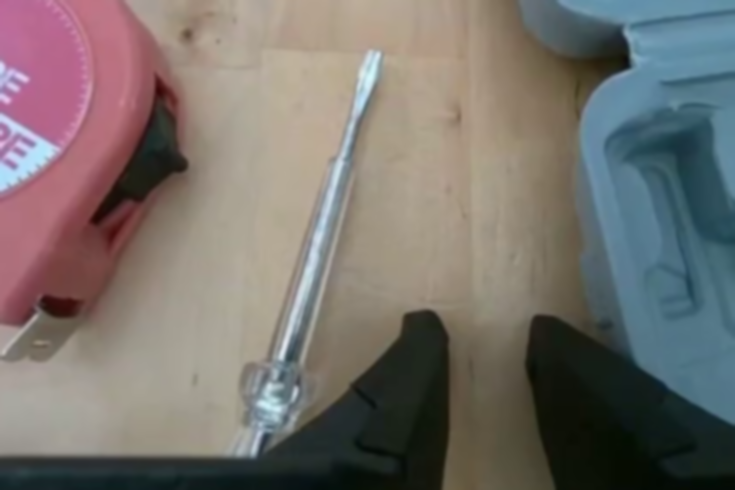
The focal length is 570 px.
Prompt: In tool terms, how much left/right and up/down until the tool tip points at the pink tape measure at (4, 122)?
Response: Left 7.9 cm; up 4.4 cm

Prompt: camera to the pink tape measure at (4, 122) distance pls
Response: 8.8 cm

